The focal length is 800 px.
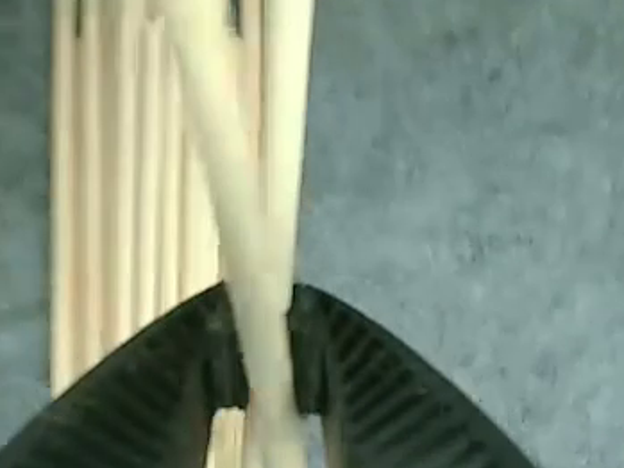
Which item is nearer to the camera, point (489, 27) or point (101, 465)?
point (101, 465)

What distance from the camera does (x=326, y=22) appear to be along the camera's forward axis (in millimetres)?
231

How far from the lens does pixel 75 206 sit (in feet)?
0.741

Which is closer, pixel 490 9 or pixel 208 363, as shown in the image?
pixel 208 363

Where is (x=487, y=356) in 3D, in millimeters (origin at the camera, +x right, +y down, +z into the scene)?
(54, 37, 251)

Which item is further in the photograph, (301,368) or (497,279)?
(497,279)

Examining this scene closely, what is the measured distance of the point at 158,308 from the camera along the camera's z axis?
0.231 metres

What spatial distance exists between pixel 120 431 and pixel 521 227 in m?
0.175

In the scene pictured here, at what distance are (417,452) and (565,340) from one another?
17.2 cm

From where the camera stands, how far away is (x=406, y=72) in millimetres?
236

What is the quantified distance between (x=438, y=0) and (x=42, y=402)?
16.5 cm

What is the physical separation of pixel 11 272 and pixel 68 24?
2.82 inches

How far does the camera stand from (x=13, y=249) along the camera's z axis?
0.230 m

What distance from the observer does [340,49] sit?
23.3cm

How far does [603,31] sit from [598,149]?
3.6 centimetres

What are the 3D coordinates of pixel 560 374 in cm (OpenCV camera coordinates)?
(7.7, 4.3, 25.5)

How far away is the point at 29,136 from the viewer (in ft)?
0.739

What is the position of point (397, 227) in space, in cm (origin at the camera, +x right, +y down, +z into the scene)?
(2.6, -0.2, 24.2)

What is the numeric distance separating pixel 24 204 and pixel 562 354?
0.548ft

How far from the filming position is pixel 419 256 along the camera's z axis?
9.60 inches

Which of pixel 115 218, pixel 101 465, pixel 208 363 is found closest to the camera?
pixel 101 465

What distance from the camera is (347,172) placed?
23.8 cm

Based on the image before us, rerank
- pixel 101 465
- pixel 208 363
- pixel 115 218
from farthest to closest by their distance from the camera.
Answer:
pixel 115 218
pixel 208 363
pixel 101 465
